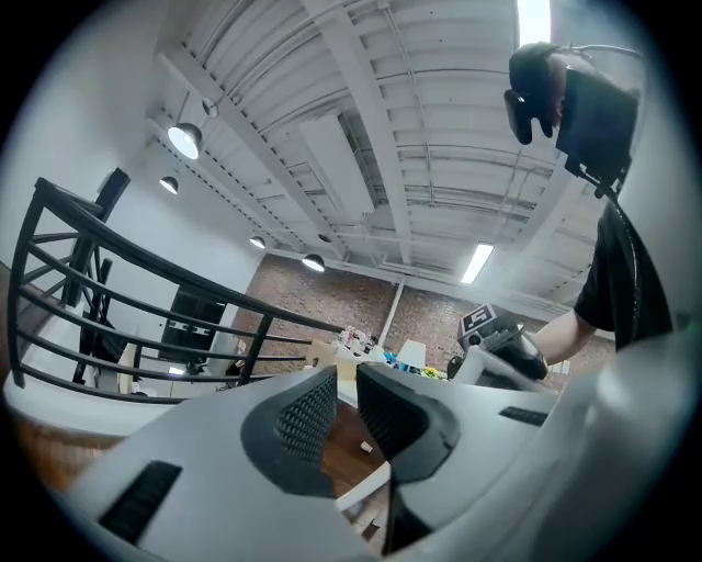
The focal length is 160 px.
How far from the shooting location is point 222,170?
291.9 cm

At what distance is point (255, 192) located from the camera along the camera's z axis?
11.989ft

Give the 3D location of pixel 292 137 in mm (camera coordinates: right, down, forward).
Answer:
(-703, -1687, 1591)

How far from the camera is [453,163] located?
147.3 cm

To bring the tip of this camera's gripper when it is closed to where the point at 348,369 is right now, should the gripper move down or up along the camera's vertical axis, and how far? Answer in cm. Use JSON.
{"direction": "down", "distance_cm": 52.6}

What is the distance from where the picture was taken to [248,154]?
7.761 feet

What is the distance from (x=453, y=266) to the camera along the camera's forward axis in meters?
3.50

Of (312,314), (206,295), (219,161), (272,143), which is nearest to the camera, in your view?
(206,295)

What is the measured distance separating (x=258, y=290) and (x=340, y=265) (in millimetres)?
3461

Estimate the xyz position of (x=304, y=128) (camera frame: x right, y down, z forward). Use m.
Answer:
(-0.504, -1.618, 1.414)

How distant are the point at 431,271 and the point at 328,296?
303.6 centimetres

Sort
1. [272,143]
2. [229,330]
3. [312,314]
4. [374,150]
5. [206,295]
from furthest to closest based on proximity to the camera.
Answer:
[312,314]
[272,143]
[374,150]
[229,330]
[206,295]

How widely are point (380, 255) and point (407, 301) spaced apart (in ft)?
4.83

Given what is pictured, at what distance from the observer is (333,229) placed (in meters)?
4.31

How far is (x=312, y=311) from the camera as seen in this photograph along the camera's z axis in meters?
5.04

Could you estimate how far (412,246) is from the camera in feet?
11.38

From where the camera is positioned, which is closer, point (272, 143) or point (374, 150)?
point (374, 150)

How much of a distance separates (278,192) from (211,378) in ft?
12.39

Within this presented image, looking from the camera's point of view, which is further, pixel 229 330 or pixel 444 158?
pixel 444 158

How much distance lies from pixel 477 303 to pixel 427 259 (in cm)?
163.7

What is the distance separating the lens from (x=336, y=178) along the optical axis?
6.750 ft

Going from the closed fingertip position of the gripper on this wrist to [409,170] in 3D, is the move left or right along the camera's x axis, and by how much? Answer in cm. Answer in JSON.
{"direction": "right", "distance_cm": 73.9}

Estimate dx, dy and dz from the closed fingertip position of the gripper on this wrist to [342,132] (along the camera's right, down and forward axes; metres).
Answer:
(-0.089, -1.537, 1.265)

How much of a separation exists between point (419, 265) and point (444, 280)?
0.76 m

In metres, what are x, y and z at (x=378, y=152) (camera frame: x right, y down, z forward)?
(0.298, -1.328, 1.499)

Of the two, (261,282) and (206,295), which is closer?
(206,295)

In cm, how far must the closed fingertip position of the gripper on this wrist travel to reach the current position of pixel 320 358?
90.0
